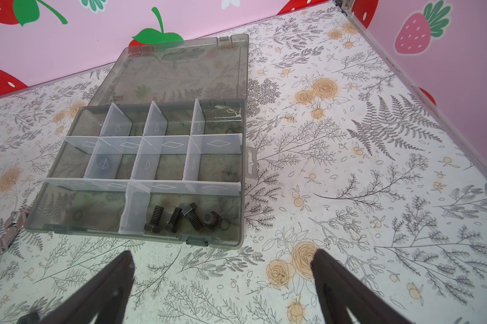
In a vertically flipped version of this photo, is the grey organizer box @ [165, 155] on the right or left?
left

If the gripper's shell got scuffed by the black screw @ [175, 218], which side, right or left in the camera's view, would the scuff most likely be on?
left

